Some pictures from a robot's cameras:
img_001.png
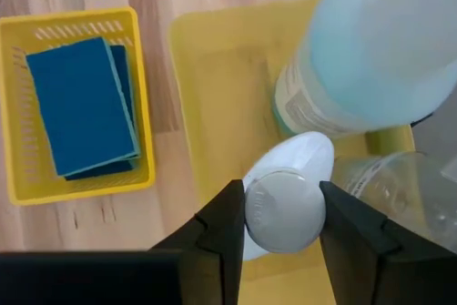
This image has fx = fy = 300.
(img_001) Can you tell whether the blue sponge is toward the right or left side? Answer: Left
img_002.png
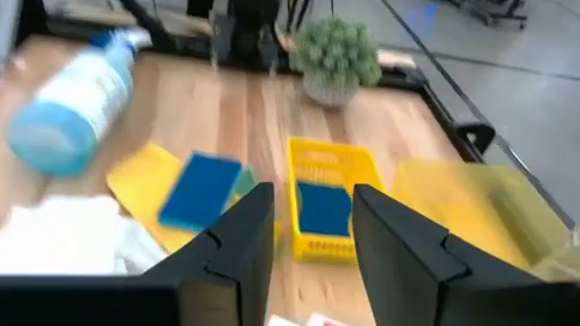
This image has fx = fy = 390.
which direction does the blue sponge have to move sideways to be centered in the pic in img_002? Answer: Right
